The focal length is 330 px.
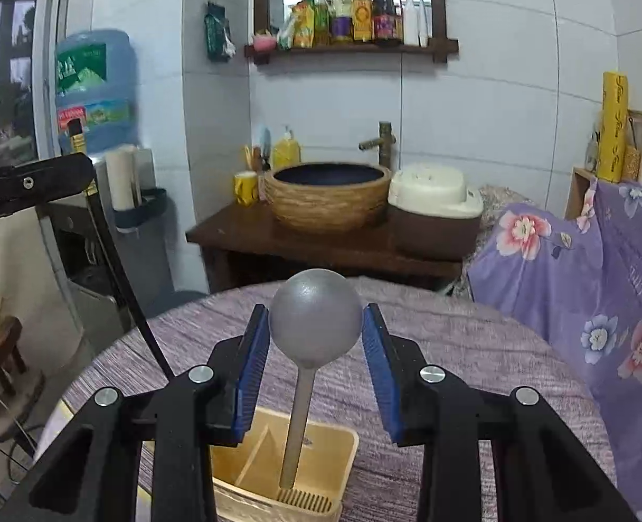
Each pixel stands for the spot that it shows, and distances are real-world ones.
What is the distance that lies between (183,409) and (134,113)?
1107mm

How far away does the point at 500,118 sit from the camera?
0.924 metres

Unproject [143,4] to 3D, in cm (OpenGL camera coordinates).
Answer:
(-57.2, 80.2, -67.4)

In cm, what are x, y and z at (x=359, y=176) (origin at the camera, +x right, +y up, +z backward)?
(12.5, 27.4, -102.6)

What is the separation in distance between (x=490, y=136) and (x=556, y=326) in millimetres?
690

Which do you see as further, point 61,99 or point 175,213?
point 175,213

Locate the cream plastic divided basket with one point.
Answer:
[333,518]

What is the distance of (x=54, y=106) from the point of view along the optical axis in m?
0.759

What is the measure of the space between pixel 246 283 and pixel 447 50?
1027mm

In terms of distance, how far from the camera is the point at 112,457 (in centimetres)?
4.8

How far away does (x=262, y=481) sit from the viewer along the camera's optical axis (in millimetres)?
218

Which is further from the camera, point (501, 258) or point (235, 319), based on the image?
point (501, 258)

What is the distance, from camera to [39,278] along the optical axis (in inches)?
32.15

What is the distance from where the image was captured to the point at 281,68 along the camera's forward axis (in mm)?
1057

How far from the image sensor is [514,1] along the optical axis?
2.283ft

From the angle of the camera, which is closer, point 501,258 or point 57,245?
point 501,258

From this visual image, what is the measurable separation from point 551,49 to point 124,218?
4.917 ft

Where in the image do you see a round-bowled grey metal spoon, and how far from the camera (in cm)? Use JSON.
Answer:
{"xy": [315, 325], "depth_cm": 12.0}

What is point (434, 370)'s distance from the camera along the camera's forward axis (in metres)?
0.079
